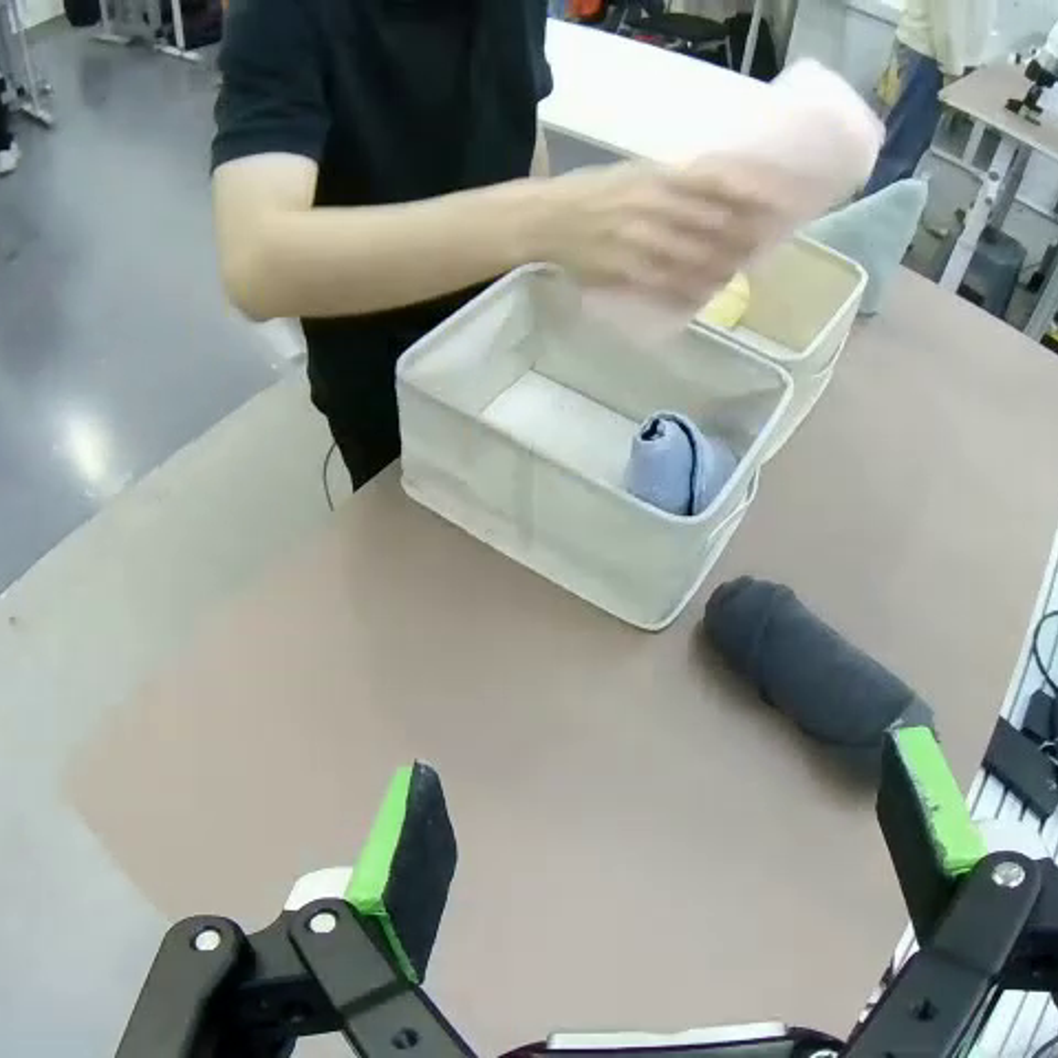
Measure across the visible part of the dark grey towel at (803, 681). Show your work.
Real size ≈ 7.3 cm
Endpoints: (780, 710), (840, 637)
Size in the image = √((840 - 780)² + (710 - 637)²) = 94 px
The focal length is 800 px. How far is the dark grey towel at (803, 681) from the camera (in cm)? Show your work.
Distance from the camera = focal length × real size / size in the image = 800 × 7.3 / 94 = 62.1 cm
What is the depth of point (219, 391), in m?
1.99
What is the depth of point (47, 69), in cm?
344.1
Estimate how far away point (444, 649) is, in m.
0.63
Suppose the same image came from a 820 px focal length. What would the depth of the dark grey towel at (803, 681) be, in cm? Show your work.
Distance from the camera = focal length × real size / size in the image = 820 × 7.3 / 94 = 63.7 cm
